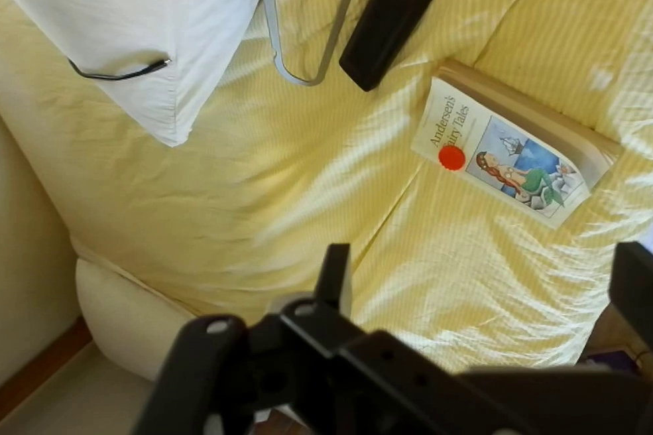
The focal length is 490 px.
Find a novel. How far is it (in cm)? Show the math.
Location: (530, 155)
Opposite edges: (427, 102), (591, 189)
Apparent size = √((591 − 427)² + (189 − 102)²) = 186 px
Real size ≈ 19.4 cm
Distance = focal length × real size ÷ apparent size = 490 × 19.4 ÷ 186 = 51.1 cm
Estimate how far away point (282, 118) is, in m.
0.73
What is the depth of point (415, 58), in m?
0.51
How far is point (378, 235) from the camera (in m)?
0.74
